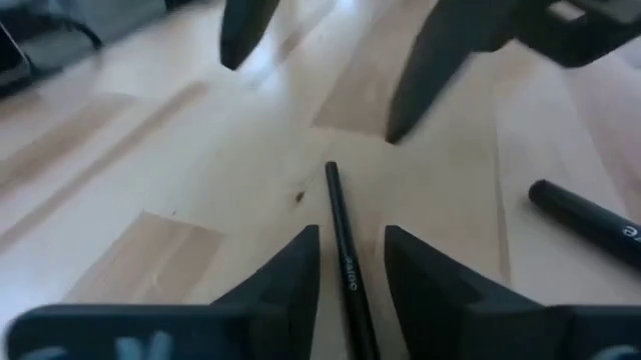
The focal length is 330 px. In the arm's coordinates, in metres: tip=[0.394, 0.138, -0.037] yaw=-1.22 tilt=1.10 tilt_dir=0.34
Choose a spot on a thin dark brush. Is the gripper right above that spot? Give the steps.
Thin dark brush: at (342, 240)
Going straight down, the gripper lands at: (353, 236)
Gap right in the picture ≈ -0.004 m
Gap up in the picture ≈ -0.003 m
Picture right, in the arm's axes = (cos(yaw), sin(yaw)) = (cos(-1.22), sin(-1.22)) = (0.344, -0.939)
Picture up, in the arm's axes = (-sin(yaw), cos(yaw)) = (0.939, 0.344)
Move = gap right × picture right + gap up × picture up = -0.004 × (0.344, -0.939) + (-0.003) × (0.939, 0.344) = (-0.004, 0.003) m
Target = tip + move = (0.394, 0.138) + (-0.004, 0.003) = (0.390, 0.141) m
Distance to move = √((-0.004)² + 0.003²) = 0.005 m
Lined up (within 0.02 m)? 0.005 < 0.02, so yes
